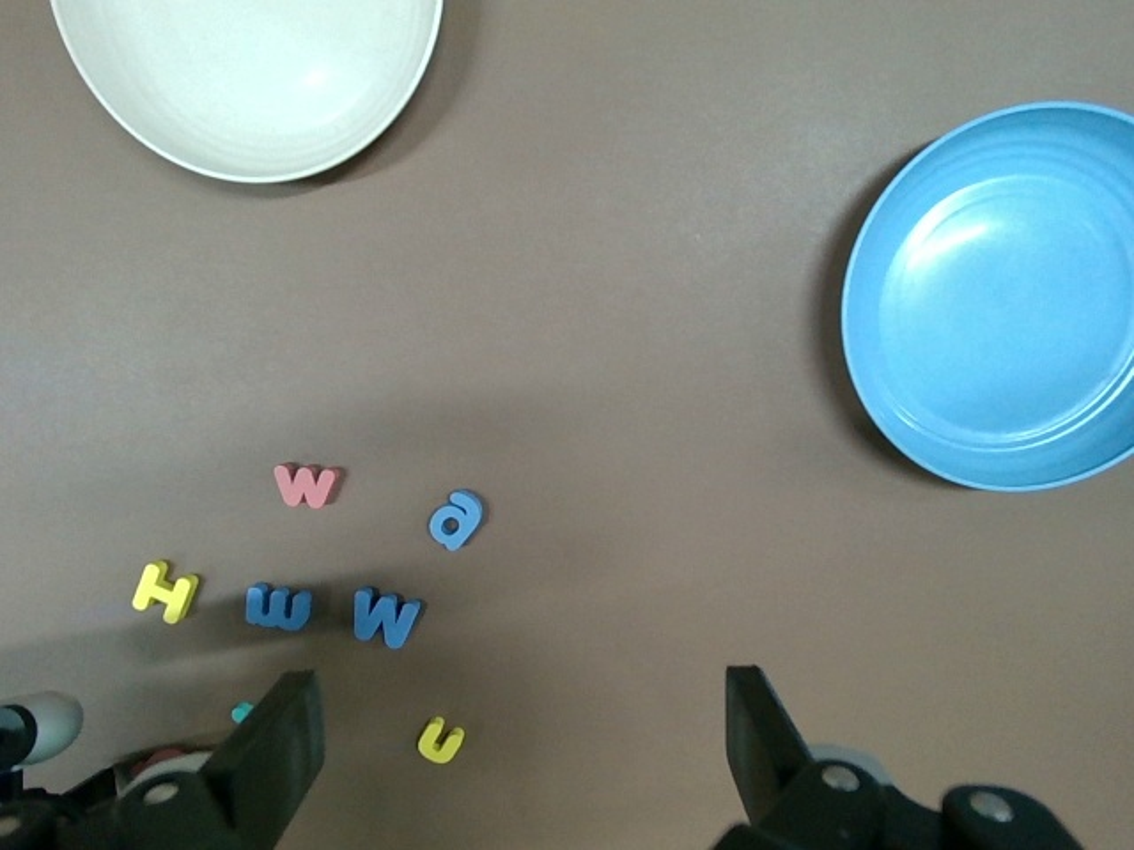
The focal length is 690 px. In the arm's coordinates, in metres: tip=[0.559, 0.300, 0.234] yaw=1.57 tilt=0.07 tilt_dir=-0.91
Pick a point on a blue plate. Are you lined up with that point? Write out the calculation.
Blue plate: pixel (989, 291)
Going straight down, the gripper lands at: (572, 465)
Error right in the image ≈ 0.228 m
Error up in the image ≈ 0.096 m
Image right, in the arm's axes = (cos(yaw), sin(yaw)) = (cos(1.57), sin(1.57)) = (0.001, 1.000)
Image up, in the arm's axes = (-sin(yaw), cos(yaw)) = (-1.000, 0.001)
Move = error right × image right + error up × image up = 0.228 × (0.001, 1.000) + 0.096 × (-1.000, 0.001) = (-0.096, 0.228) m
Target = tip + move = (0.559, 0.300) + (-0.096, 0.228) = (0.463, 0.528) m
Distance to move = √((-0.096)² + 0.228²) = 0.247 m
Lined up (within 0.02 m)? 0.247 ≥ 0.02, so no
